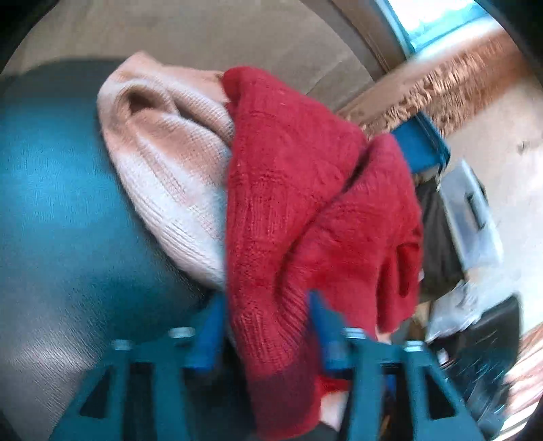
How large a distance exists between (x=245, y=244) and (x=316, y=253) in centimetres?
4.0

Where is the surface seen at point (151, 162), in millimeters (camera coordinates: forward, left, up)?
(125, 83, 51)

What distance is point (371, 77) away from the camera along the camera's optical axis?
0.485m

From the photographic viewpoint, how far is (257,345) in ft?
0.297

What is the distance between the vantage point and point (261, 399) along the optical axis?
0.082 meters

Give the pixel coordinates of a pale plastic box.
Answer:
(471, 217)

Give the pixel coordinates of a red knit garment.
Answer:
[304, 210]

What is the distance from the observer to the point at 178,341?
0.069 m

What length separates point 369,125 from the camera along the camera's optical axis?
506 millimetres

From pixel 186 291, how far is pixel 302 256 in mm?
81

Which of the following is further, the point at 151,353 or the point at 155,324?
the point at 155,324

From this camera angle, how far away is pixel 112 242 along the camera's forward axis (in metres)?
0.109

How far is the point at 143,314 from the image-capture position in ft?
0.349

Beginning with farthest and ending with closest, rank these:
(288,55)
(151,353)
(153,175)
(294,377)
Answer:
(288,55), (153,175), (294,377), (151,353)

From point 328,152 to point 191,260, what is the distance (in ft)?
0.417

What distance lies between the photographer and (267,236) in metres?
0.113

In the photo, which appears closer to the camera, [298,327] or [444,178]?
[298,327]

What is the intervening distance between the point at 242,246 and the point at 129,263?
7.7 cm

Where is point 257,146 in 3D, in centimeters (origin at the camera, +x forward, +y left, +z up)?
(12.2, 0.7, 5.4)

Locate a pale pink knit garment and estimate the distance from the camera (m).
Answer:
[169,176], 0.126 m

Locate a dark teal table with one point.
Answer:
(60, 219)
